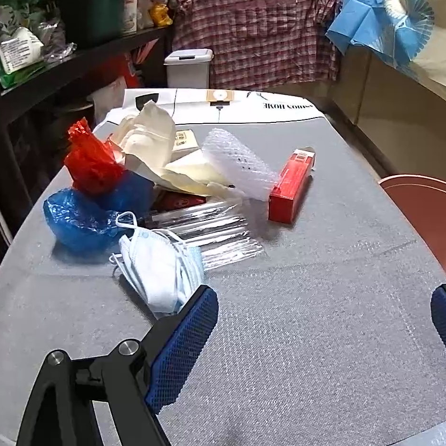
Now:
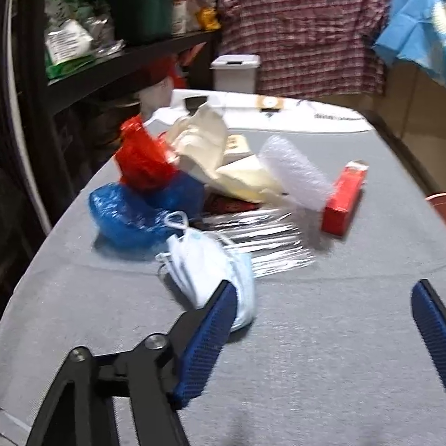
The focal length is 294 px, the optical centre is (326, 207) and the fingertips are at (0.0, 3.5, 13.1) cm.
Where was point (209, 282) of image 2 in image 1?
[158, 280]
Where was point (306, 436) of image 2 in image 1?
[266, 427]
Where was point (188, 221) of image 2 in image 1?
[137, 220]
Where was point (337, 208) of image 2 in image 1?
[283, 197]
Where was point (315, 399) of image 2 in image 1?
[271, 389]
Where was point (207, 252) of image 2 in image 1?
[155, 250]
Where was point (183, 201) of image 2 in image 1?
[133, 200]
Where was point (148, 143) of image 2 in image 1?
[95, 145]
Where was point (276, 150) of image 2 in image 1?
[218, 143]
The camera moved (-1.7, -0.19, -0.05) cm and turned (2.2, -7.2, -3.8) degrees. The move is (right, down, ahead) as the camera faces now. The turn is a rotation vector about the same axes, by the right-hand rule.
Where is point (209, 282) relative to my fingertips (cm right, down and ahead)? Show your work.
In image 1: (158, 280)
Lens distortion: too large to triangulate
Depth ≈ 19.3 cm
Right of the camera ≈ -8.3 cm
Down from the camera ≈ 5.4 cm
Offset = (right, down, depth) - fingertips = (-8.3, 5.4, 19.3) - (0.0, 3.5, 13.1) = (-8.3, 1.9, 6.2) cm
Between the fingers? no
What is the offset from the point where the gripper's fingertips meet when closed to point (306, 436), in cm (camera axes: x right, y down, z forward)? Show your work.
In image 1: (266, 427)
Lens distortion: too large to triangulate
Depth ≈ 14.3 cm
Right of the camera ≈ -1.2 cm
Down from the camera ≈ 14.5 cm
Offset = (right, down, depth) - fingertips = (-1.2, 14.5, 14.3) - (0.0, 3.5, 13.1) = (-1.2, 11.0, 1.2) cm
Between the fingers? no
